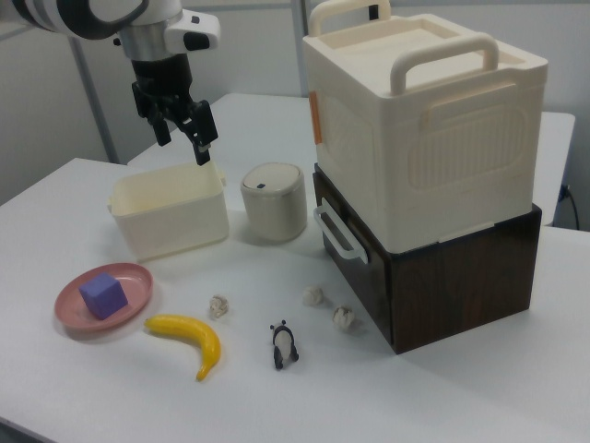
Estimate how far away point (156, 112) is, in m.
0.815
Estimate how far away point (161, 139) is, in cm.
87.7
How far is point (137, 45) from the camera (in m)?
0.706
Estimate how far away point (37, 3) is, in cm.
60.9
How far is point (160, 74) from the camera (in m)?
0.738
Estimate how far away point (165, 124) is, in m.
0.871
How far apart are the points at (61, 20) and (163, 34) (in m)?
0.133
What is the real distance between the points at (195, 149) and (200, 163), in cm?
2.5
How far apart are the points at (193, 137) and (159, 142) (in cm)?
10.3
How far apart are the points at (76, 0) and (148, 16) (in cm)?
10.8
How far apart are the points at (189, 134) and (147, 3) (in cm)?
18.9
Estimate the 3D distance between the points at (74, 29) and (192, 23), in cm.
15.9
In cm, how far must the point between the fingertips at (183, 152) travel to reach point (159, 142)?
4.5
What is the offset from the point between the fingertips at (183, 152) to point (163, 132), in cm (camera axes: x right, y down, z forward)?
-3.4, -3.3, 1.1
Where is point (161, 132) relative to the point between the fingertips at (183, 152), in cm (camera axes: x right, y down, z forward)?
-3.6, -3.3, 0.8
